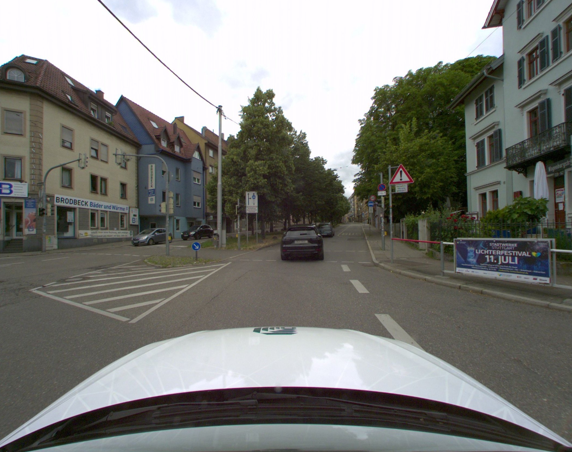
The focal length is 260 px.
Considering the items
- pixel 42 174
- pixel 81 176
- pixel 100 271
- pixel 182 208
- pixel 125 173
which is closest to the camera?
pixel 100 271

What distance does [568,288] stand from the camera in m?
5.67

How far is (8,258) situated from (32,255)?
57.7 inches

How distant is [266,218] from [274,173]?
470 cm

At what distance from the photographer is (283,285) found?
23.0ft

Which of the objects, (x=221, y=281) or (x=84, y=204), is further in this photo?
(x=84, y=204)

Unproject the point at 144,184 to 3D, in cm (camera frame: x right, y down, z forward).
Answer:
(-1613, -466, 2885)

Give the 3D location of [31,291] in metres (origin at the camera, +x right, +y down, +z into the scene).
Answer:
(-6.54, 1.65, 6.34)

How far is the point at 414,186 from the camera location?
78.2 feet

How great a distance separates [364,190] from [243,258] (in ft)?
72.0

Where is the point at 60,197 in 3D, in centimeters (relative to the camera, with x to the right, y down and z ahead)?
(-1776, -216, 1960)

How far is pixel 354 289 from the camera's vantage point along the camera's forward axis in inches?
258

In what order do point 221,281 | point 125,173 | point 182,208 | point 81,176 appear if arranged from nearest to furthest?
point 221,281, point 81,176, point 125,173, point 182,208

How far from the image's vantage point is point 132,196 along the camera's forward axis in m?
28.5

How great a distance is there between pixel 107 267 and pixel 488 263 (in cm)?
1307

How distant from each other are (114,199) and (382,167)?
87.9 feet

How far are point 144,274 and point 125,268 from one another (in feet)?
7.84

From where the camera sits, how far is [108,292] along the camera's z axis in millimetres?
6203

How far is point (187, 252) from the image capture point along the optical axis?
52.3 ft

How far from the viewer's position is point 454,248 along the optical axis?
7.27 metres

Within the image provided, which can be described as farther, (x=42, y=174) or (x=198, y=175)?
(x=198, y=175)

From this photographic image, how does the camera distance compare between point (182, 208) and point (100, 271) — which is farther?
point (182, 208)

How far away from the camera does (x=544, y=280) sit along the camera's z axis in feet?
23.0
